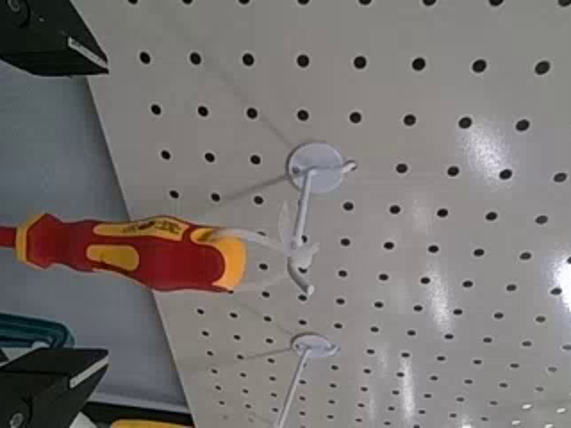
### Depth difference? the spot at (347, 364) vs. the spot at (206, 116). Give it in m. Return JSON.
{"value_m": 0.112}

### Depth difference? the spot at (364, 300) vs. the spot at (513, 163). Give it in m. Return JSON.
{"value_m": 0.078}

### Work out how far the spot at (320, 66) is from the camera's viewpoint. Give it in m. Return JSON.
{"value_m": 0.199}

